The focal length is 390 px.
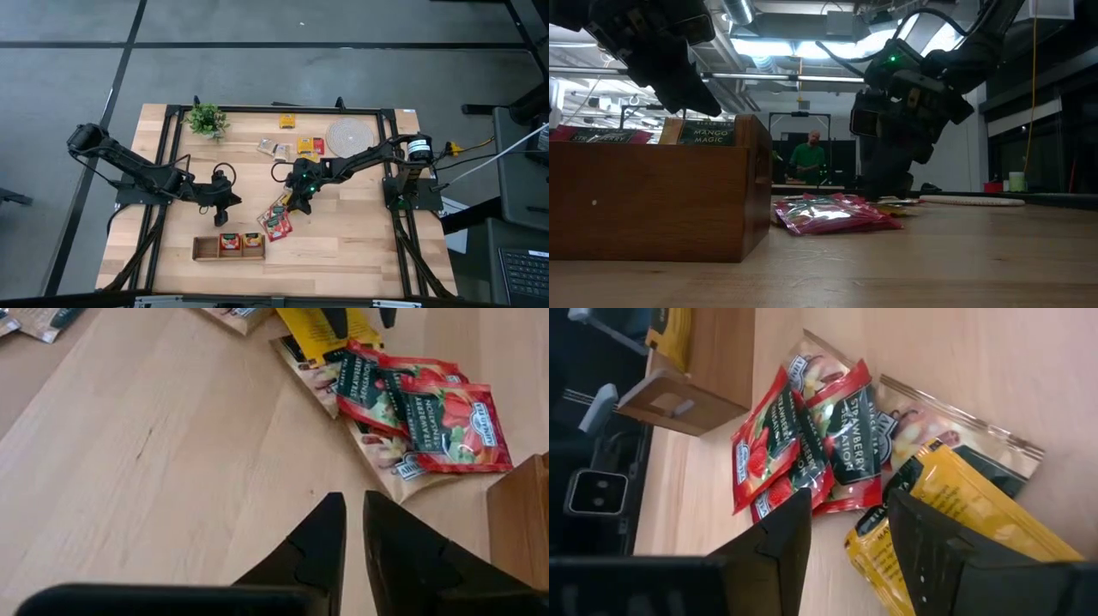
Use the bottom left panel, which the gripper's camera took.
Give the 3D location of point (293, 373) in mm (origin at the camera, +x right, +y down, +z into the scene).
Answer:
(14, -62, 265)

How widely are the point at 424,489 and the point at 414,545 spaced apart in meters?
0.18

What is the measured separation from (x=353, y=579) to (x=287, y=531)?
0.144 feet

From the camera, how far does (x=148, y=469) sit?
22.6cm

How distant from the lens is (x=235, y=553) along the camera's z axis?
0.21 m

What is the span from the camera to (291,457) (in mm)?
236

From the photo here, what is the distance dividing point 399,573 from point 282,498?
6.19 inches

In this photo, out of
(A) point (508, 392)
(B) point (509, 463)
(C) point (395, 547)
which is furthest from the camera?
(A) point (508, 392)

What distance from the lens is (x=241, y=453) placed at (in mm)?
235

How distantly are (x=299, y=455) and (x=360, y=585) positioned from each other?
0.273 ft

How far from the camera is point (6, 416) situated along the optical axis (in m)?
0.23

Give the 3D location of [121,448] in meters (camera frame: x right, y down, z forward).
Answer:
(-0.088, -0.008, 0.230)

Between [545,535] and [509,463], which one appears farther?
[509,463]

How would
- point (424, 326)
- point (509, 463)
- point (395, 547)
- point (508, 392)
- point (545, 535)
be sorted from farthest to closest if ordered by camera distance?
point (424, 326) > point (508, 392) > point (509, 463) > point (545, 535) > point (395, 547)

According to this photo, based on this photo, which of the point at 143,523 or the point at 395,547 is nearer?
the point at 395,547

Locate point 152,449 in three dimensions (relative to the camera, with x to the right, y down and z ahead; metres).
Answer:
(-0.071, -0.008, 0.231)

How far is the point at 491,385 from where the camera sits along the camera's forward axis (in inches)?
10.90

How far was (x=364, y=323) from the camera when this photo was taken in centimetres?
29.1

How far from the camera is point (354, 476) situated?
233mm

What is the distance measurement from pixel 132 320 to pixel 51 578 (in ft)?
0.58

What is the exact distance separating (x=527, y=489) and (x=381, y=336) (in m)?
0.15

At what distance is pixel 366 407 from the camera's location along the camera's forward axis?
24.1 cm

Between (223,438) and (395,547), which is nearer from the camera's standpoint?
(395,547)
